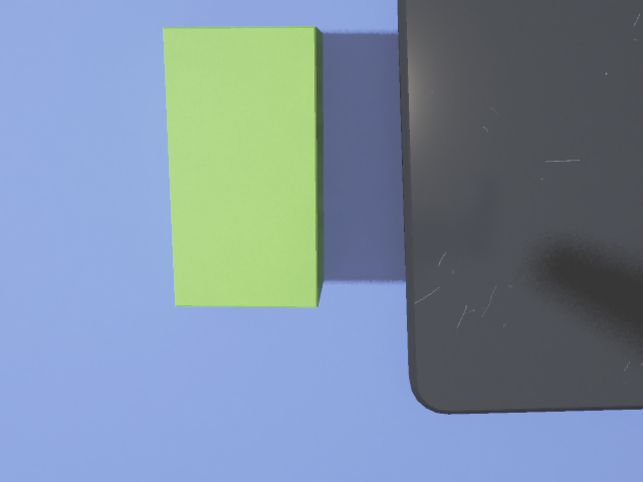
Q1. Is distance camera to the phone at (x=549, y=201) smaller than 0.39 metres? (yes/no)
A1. yes

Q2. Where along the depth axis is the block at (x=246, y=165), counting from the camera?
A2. About 0.191 metres.

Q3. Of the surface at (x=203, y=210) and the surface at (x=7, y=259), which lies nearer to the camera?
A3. It's the surface at (x=203, y=210).

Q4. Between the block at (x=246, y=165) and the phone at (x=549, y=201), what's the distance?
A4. That's roughly 0.081 metres.

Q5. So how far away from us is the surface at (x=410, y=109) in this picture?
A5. About 0.207 metres from the camera.

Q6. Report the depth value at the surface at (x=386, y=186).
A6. 0.219 metres.

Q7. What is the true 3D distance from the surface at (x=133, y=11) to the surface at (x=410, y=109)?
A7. Roughly 0.079 metres in a straight line.

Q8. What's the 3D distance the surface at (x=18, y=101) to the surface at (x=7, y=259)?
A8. roughly 0.045 metres

